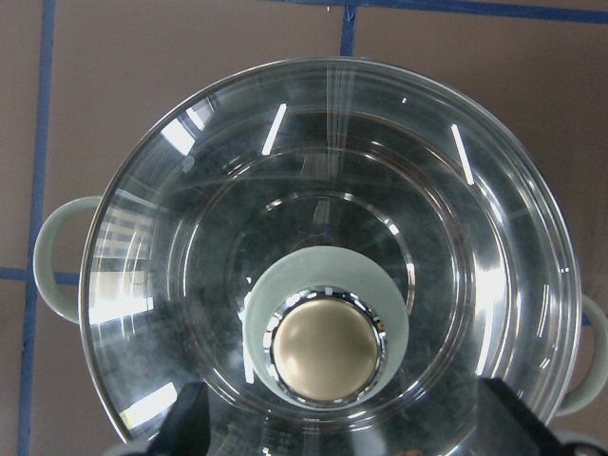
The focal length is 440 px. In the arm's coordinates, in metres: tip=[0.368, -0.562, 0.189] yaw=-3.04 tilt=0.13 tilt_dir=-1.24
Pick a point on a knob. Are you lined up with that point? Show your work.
Knob: pixel (328, 352)
Going straight down, the gripper lands at: (339, 390)
Offset right in the picture ≈ -0.004 m
Offset up in the picture ≈ 0.017 m
Picture right, in the arm's axes = (cos(yaw), sin(yaw)) = (cos(-3.04), sin(-3.04)) = (-0.995, -0.101)
Picture up, in the arm's axes = (-sin(yaw), cos(yaw)) = (0.101, -0.995)
Move = offset right · picture right + offset up · picture up = -0.004 · (-0.995, -0.101) + 0.017 · (0.101, -0.995) = (0.006, -0.017) m
Target = tip + move = (0.368, -0.562) + (0.006, -0.017) = (0.374, -0.579) m
Distance to move = √(0.006² + (-0.017)²) = 0.018 m
Lined up (within 0.02 m)? 0.018 < 0.02, so yes
